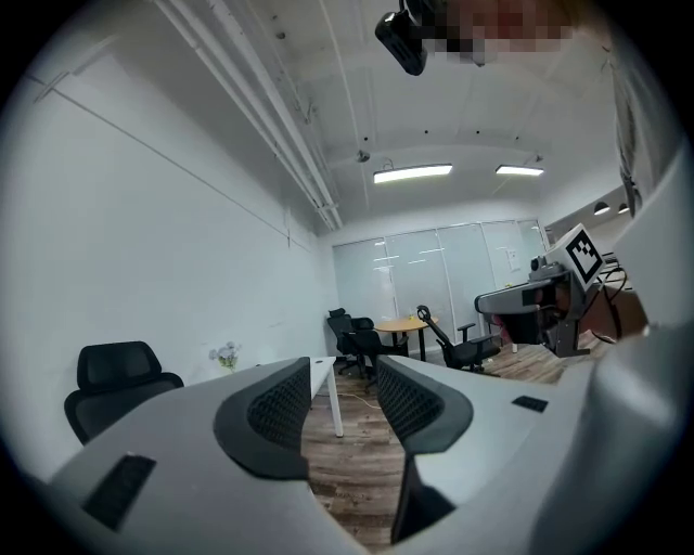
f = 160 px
more remote of the spot at pixel (303,214) and the spot at pixel (286,142) ... spot at pixel (303,214)
viewer distance to the spot at pixel (260,334) (meters) ... 1.29
camera range to the spot at pixel (248,311) (meters) ... 1.20
